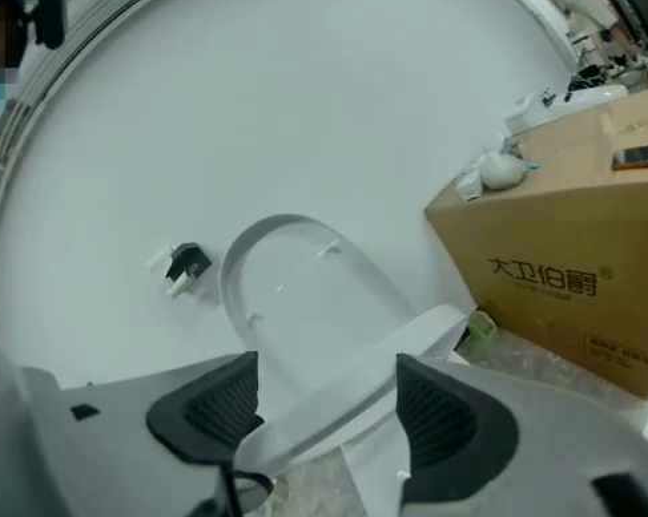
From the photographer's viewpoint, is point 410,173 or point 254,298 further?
point 410,173

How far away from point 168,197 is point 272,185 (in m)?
0.39

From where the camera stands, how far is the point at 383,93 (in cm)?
65.6

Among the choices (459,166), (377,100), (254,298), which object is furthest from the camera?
(459,166)

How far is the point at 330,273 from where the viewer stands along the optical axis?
1.615ft

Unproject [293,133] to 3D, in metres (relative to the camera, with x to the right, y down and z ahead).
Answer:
(-0.108, -0.442, 0.634)

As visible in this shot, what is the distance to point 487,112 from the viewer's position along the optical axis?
2.380 feet

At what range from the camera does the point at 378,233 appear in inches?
27.94

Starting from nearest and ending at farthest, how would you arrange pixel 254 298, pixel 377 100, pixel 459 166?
pixel 254 298 < pixel 377 100 < pixel 459 166

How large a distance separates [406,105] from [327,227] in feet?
2.23

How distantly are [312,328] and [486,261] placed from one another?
1.967 feet

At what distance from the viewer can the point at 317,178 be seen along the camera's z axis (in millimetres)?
662

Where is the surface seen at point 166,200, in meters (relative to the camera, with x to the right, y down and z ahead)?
(-0.569, -0.211, 0.599)

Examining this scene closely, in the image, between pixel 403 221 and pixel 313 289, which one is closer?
pixel 313 289

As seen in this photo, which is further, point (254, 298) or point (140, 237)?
point (140, 237)

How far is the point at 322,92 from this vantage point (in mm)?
628

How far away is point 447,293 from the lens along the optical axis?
780mm

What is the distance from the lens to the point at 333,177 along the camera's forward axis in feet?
2.19

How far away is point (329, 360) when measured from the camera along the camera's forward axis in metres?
0.48

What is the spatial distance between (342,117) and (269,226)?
517mm

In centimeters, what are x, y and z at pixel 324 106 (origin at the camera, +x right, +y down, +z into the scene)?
(0.0, -56.3, 63.6)

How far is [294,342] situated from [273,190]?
0.48 meters

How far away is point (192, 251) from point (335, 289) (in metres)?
0.49
